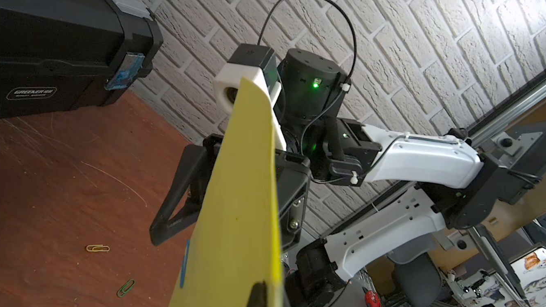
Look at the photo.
Q: Would a person carrying the black toolbox at pixel (x=12, y=36) over to the green clip at pixel (x=126, y=287) have to move it toward the right or the left side of the photo?
A: right
Q: If the gripper moves 20cm forward, will its fingertips undershoot the green clip at pixel (x=126, y=287)? (Y/N)
A: N
Q: Which way does the black toolbox at pixel (x=12, y=36) have to go in the picture to reach the green clip at pixel (x=126, y=287)? Up or down?
A: down
